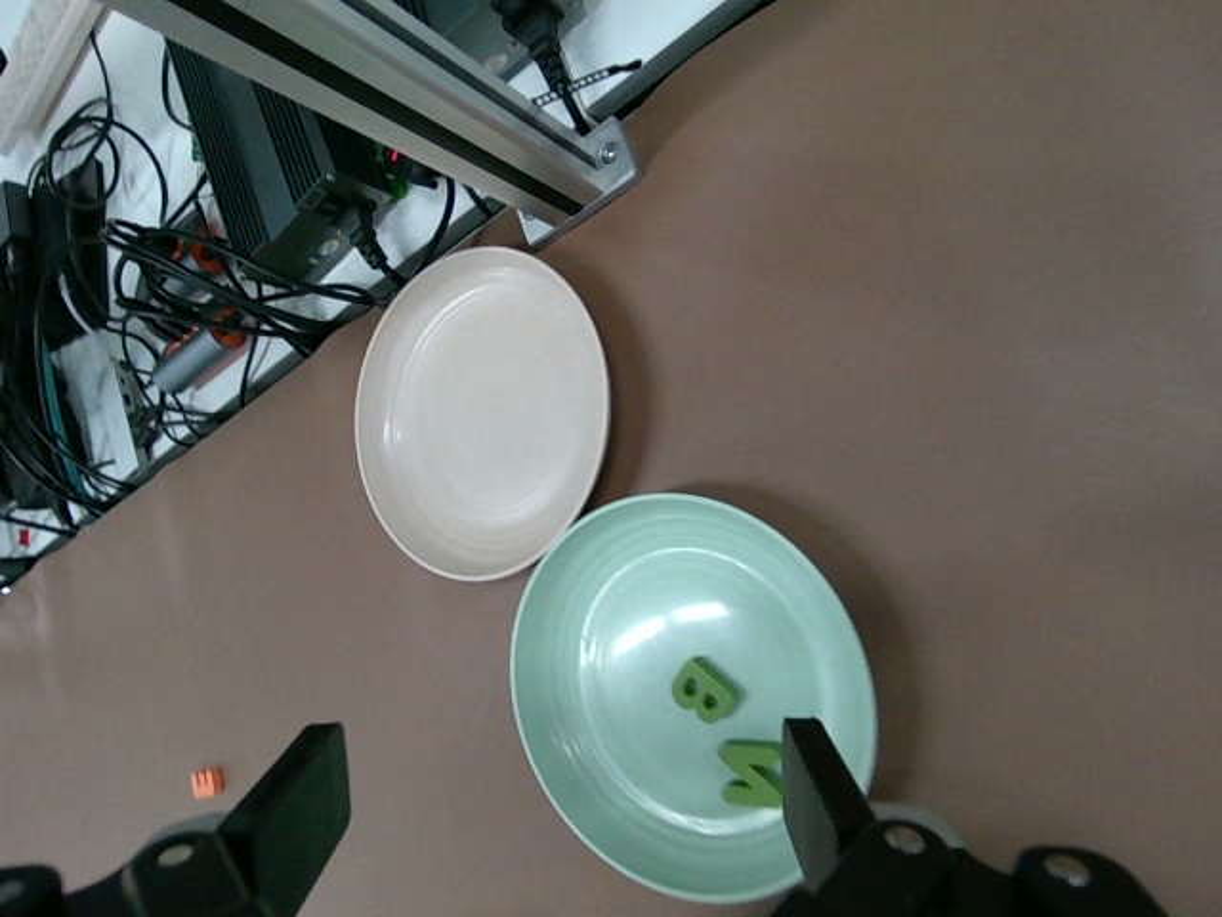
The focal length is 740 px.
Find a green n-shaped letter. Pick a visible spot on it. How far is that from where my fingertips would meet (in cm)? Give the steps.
Where the fingertips would meet: pixel (566, 730), depth ≈ 16.4 cm
Green n-shaped letter: pixel (753, 759), depth ≈ 35.8 cm
Forward = object depth − fingertip depth = 35.8 − 16.4 = 19.4 cm
Right of the fingertips ≈ 7.8 cm
Down from the fingertips ≈ 8.5 cm
Total distance = √(forward² + right² + down²) = √(19.4² + 7.8² + 8.5²) = 22.6 cm
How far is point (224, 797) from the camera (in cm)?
60.5
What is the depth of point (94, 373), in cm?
74.0
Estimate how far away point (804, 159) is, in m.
0.36
